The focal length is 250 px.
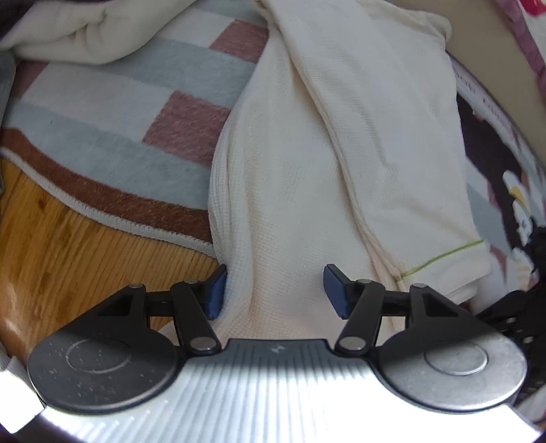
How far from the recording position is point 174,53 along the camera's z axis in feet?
0.655

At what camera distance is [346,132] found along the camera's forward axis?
199 millimetres

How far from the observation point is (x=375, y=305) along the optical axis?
8.5 centimetres

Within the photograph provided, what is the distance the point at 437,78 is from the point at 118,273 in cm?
45.7

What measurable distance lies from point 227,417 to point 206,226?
0.140m

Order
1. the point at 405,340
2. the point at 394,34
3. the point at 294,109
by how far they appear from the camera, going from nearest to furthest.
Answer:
the point at 405,340, the point at 294,109, the point at 394,34

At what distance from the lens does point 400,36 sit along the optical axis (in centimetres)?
30.9

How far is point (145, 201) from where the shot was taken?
6.41 inches

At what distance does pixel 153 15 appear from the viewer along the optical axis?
6.19 inches

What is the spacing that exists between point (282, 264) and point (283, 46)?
202mm

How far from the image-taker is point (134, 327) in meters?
0.064

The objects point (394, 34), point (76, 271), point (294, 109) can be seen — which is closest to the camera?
point (76, 271)

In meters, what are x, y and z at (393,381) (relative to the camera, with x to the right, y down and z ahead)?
(0.028, 0.040, 0.047)

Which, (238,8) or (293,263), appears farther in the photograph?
(238,8)

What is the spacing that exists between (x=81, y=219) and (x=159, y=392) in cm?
15.5

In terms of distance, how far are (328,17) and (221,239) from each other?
270mm

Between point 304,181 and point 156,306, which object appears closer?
point 156,306

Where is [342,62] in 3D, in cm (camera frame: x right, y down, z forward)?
(6.6, -15.3, 21.4)

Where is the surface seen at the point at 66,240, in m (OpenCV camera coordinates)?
(-0.151, 0.017, 0.138)

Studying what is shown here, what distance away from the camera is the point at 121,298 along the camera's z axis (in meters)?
0.083

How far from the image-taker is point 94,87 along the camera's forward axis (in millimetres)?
167

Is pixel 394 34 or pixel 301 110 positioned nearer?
pixel 301 110

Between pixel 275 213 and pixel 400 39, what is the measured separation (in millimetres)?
376
